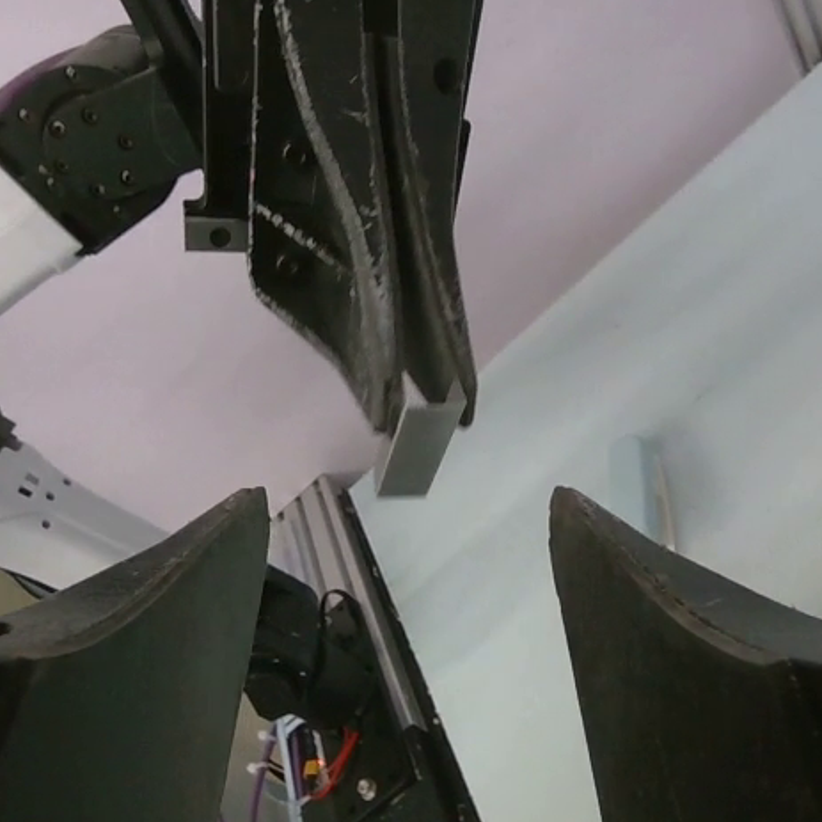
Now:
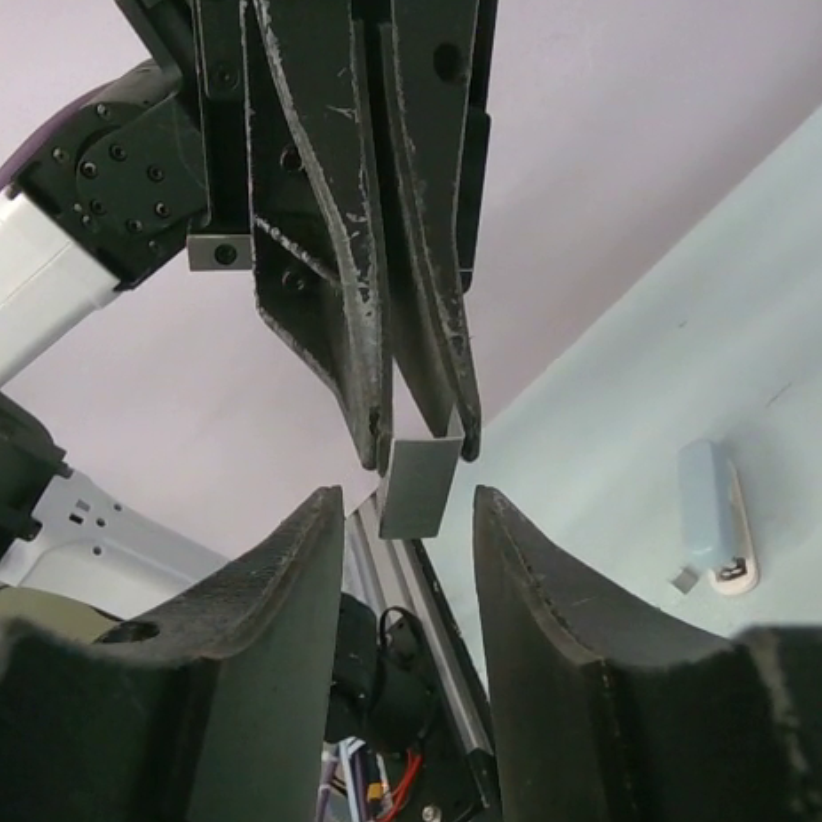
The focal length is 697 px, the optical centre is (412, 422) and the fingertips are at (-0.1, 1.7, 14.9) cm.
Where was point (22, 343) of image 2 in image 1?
out of view
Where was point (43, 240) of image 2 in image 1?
[5, 201]
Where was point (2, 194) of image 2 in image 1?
out of view
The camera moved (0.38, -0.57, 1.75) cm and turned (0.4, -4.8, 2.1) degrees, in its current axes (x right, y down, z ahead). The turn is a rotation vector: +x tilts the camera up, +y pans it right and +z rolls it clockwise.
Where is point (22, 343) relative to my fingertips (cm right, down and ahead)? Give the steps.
Same point in image 1: out of view, so can't triangulate
Depth ≈ 31.6 cm
Right of the camera ≈ -17.9 cm
Down from the camera ≈ -3.6 cm
Offset = (right, down, depth) - fingertips = (-17.9, -3.6, 31.6) - (-0.1, 1.7, 14.9) = (-17.8, -5.3, 16.7) cm
Would closing now pinch that exact spot? no
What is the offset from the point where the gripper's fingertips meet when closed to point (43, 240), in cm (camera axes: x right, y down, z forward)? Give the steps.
Same point in image 1: (5, 201)
Lens distortion: small
Without the rotation = (5, 201) rotated by (-0.4, 4.8, -2.1) degrees = (73, 229)
Parallax in x = 73 - 43 = 30 px
Pixels from centre = 73 - 412 = -339 px
Depth = (focal length · move right - pixels from centre · move ahead) / parallax = (697 · 0.38 - (-339) · 1.75) / 30 = (264.86 - (-593.25)) / 30 = 858.11 / 30 = 28.6 cm
Right of the camera ≈ -15.3 cm
Down from the camera ≈ -7.6 cm
Offset = (right, down, depth) - fingertips = (-15.3, -7.6, 28.6) - (-0.1, 1.7, 14.9) = (-15.2, -9.3, 13.7) cm
Would closing now pinch that exact spot? no
